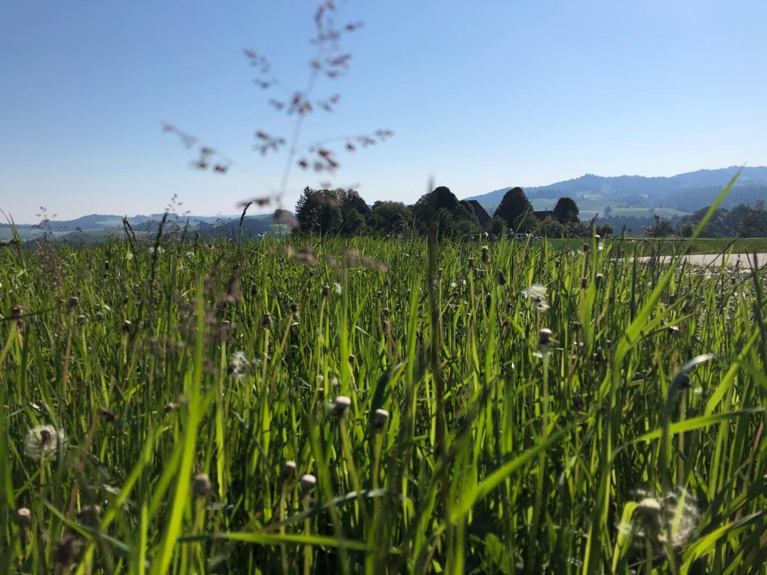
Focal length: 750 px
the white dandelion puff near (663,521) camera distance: 43.2 centimetres
